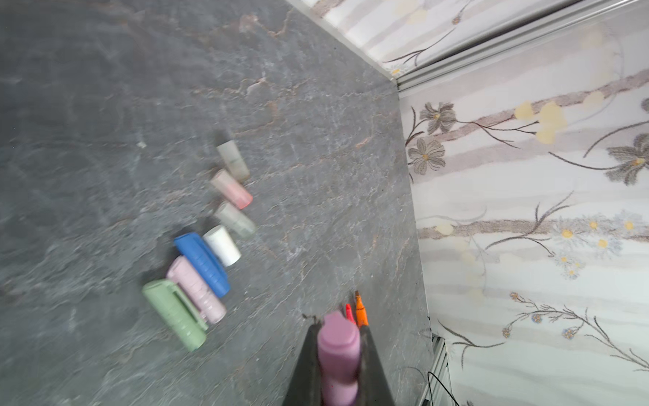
**Question:** Estimate how far from the lens the surface at [557, 75] is. No need to be exact.
**Answer:** Measured from the camera, the surface at [557, 75] is 51 cm away.

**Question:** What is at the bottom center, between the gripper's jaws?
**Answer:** It is a pinkish-purple object with a rounded tip.

**Question:** Which has the larger distance to the camera, the surface at [145, 372] or the surface at [269, 214]?
**Answer:** Ranking the surface at [145, 372] and the surface at [269, 214] by depth, the farther comes out as the surface at [269, 214].

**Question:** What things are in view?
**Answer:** Small colored cylindrical pieces, a pinkish-purple object in a gripper, small orange and red pointed items, floral wallpaper

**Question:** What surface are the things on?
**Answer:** They are on a dark grey, marble-patterned surface.

**Question:** Determine the distance from the mauve held cap located at [338, 355] to the surface at [420, 45]. No need to be exact.
**Answer:** In the real scene, the mauve held cap located at [338, 355] and the surface at [420, 45] are separated by 68 cm, point to point.

**Question:** What distance is the mauve held cap located at [338, 355] from the camera at? No need to be exact.
**Answer:** Measured from the camera, the mauve held cap located at [338, 355] is 6 cm away.

